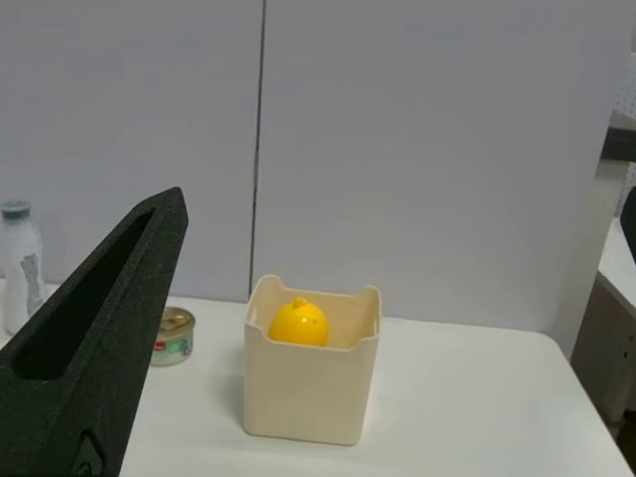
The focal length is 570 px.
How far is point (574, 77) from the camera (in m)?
0.630
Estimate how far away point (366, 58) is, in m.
0.623
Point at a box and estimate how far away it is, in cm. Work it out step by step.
Pixel: (307, 383)
Edge pixels: (299, 439), (316, 292)
Apparent span = sqrt((316 - 299)^2 + (439 - 292)^2) = 148 px
Actual span: about 14.0 cm
Depth = focal length * actual span / apparent span = 570 * 14.0 / 148 = 53.9 cm
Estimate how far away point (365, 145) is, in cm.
66.5
